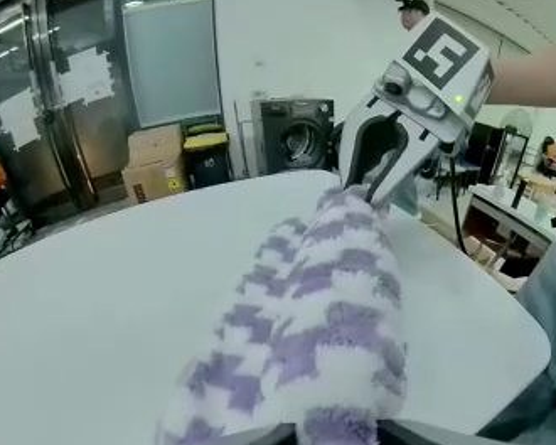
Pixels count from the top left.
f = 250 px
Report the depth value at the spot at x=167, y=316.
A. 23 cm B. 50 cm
A
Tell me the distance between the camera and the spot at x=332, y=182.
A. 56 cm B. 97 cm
A
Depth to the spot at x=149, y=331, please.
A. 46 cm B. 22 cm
B
